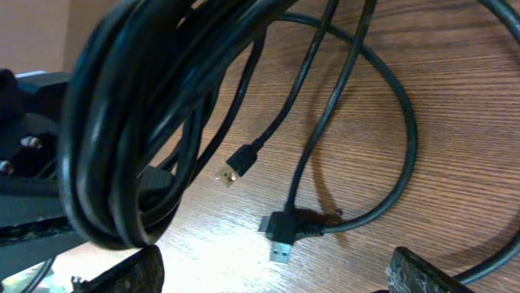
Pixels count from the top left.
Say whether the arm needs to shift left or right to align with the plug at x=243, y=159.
Left
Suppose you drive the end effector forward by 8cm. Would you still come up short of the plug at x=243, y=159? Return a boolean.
True
